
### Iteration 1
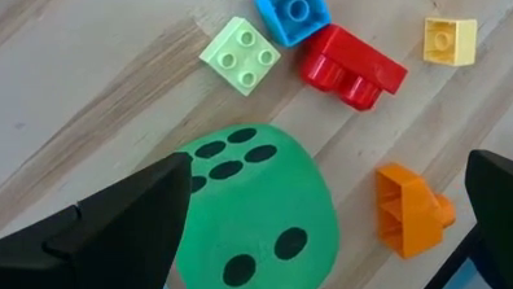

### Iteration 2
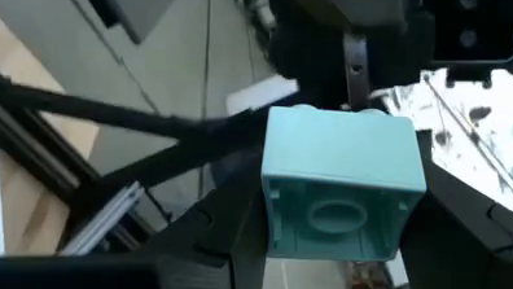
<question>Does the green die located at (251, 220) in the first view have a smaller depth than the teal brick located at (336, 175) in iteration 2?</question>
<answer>nope</answer>
